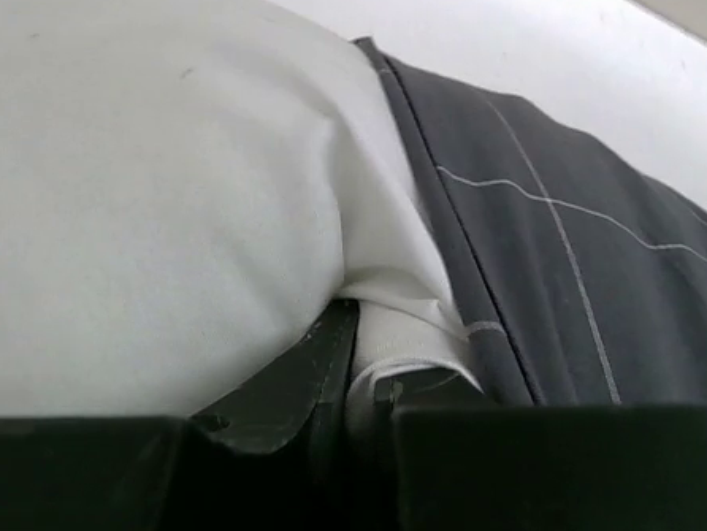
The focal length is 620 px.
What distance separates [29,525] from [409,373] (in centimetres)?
6.7

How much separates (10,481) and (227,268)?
118 mm

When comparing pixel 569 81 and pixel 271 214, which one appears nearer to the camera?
pixel 271 214

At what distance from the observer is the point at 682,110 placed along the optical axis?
1.622 feet

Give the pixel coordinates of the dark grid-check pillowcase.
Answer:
(642, 294)

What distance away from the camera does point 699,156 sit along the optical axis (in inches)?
19.33

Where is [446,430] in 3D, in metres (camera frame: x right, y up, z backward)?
(0.005, -0.009, -0.033)

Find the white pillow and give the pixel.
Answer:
[119, 167]

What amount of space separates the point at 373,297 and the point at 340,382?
0.140 feet

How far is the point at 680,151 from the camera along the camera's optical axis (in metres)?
0.483

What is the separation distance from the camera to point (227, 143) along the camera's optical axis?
0.530 feet

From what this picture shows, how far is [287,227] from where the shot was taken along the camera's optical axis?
0.496 ft

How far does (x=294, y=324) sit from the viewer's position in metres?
0.144

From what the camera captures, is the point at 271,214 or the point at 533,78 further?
the point at 533,78

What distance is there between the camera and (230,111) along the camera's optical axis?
0.546ft

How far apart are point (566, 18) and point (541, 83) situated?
2.76 inches

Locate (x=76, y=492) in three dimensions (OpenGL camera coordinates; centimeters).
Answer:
(-1.4, -1.2, -3.3)

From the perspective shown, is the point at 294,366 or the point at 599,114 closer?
the point at 294,366

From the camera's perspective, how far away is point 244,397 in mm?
87
